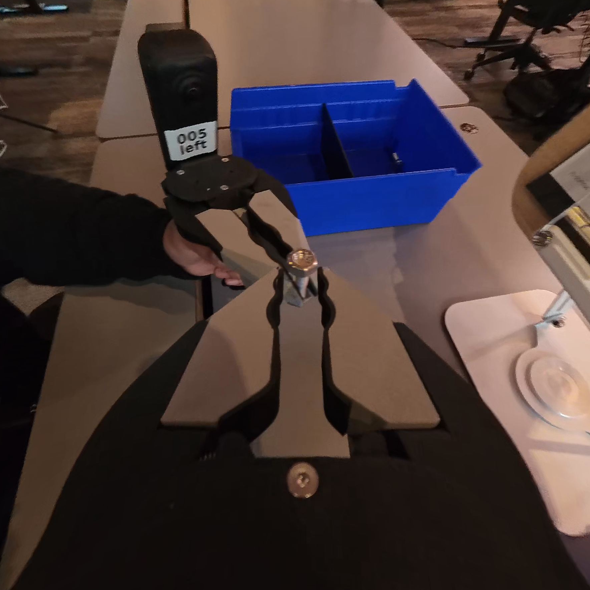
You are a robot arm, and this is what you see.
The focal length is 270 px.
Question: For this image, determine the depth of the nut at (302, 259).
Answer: 159 millimeters

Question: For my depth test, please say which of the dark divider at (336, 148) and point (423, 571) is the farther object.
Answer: The dark divider at (336, 148)

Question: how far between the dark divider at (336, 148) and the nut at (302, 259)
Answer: 298 millimeters

